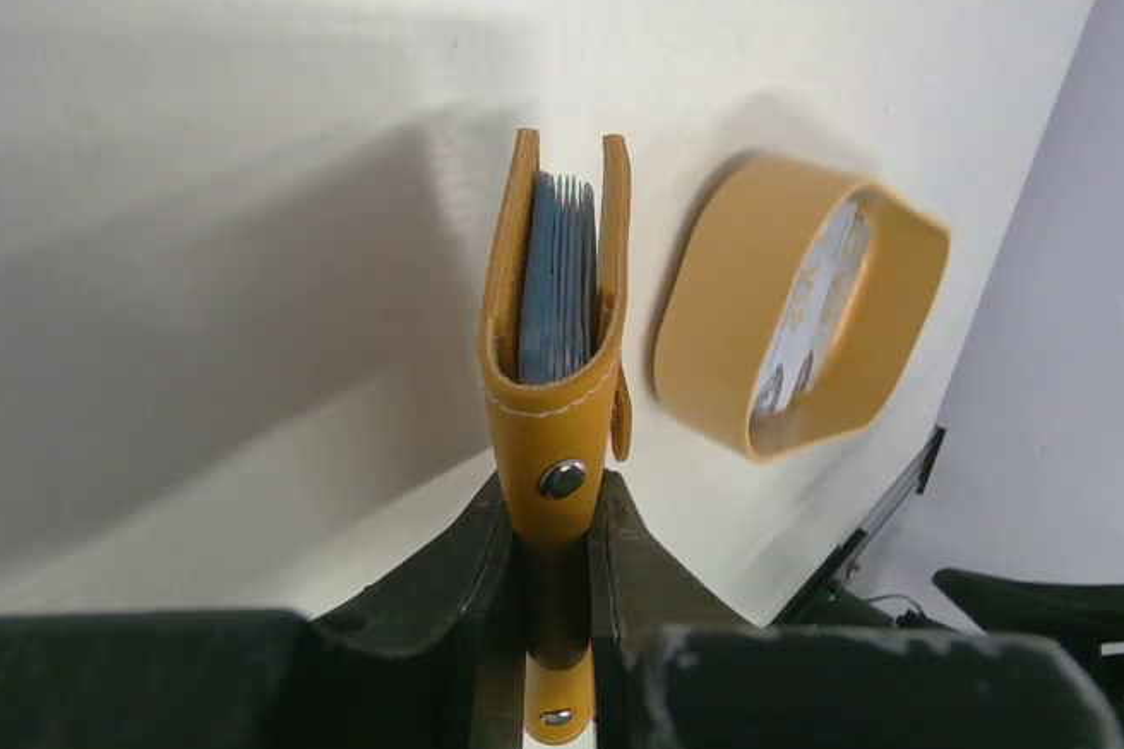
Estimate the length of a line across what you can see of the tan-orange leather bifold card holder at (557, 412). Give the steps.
Real size ≈ 10.0 cm
Opposite edges: (555, 177), (555, 743)
Size in the image = 743 − 177 = 566 px
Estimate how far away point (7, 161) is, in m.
0.102
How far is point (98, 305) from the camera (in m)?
0.118
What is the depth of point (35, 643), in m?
0.033
